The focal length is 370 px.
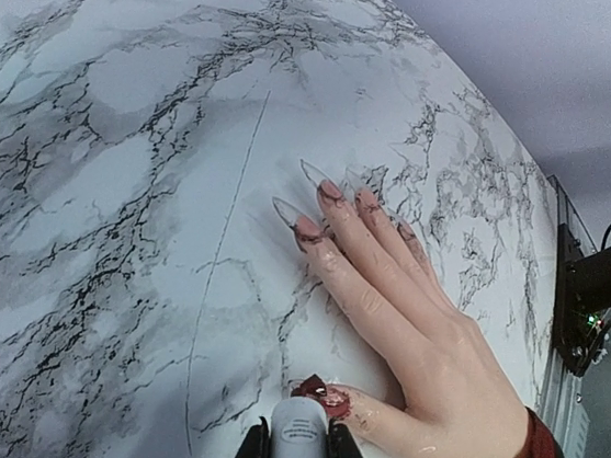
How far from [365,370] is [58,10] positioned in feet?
0.83

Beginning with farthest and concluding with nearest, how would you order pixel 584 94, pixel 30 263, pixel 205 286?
pixel 584 94
pixel 205 286
pixel 30 263

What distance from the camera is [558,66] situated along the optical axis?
0.39 m

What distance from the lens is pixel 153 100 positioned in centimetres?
16.2

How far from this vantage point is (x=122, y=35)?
0.17m

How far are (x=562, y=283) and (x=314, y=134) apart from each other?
1.005 ft

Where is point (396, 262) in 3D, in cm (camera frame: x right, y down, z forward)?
(4.2, 1.5, 16.7)

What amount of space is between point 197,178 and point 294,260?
2.22 inches

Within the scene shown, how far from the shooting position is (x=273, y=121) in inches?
7.77

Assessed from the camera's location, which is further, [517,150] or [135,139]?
[517,150]

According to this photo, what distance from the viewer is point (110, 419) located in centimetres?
9.9

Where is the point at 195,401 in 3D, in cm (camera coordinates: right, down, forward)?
(-3.9, 6.1, 11.7)

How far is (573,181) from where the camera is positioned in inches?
18.60

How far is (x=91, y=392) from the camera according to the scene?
10.0 cm

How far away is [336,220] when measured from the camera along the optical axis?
166 mm

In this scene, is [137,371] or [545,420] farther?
[545,420]

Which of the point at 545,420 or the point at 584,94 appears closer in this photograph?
the point at 545,420

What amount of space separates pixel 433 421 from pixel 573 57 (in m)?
0.50

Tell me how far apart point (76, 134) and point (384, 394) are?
18.2 centimetres

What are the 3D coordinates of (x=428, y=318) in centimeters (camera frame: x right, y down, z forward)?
(5.5, 3.9, 15.6)

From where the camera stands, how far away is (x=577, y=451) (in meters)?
0.24

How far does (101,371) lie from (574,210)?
62.4 cm

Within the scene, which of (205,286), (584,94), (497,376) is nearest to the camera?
(205,286)
